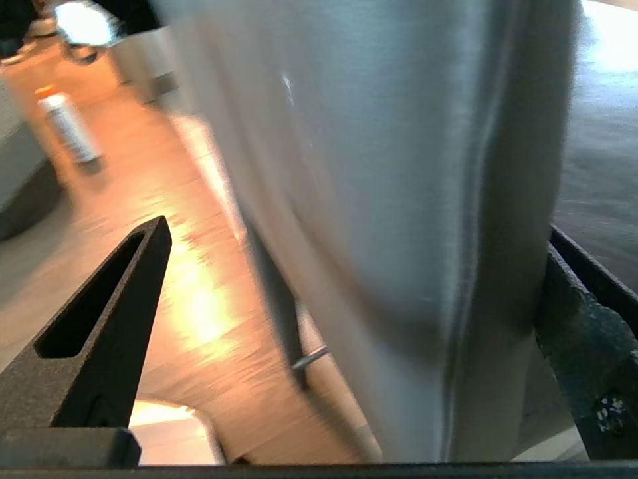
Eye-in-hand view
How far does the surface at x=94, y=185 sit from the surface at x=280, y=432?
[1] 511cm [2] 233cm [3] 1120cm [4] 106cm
[4]
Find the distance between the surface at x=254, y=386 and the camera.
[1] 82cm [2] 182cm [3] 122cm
[1]
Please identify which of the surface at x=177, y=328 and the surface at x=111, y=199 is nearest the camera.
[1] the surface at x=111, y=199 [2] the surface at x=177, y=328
[2]
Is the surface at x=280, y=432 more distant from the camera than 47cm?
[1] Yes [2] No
[1]
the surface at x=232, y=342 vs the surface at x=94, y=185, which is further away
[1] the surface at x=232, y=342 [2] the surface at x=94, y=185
[2]
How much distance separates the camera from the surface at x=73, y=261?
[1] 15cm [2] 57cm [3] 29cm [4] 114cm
[4]
